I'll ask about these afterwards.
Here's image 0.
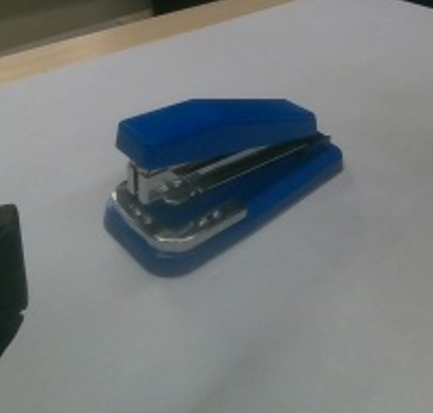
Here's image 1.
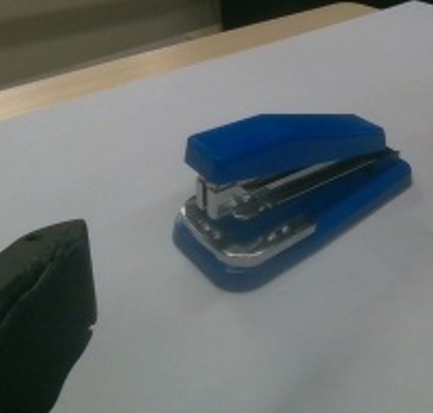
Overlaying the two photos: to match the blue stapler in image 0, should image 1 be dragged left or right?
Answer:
left
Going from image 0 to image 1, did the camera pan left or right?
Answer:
left
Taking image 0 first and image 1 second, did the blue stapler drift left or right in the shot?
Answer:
right
